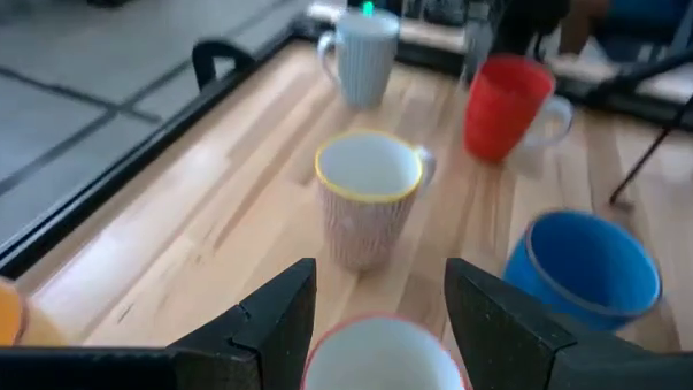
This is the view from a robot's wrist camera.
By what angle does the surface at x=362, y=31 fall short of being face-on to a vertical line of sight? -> 2 deg
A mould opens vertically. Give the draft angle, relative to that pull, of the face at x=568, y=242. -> 14 deg
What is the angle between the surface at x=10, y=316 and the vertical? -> 79 deg
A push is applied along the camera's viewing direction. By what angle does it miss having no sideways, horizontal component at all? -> 44 deg
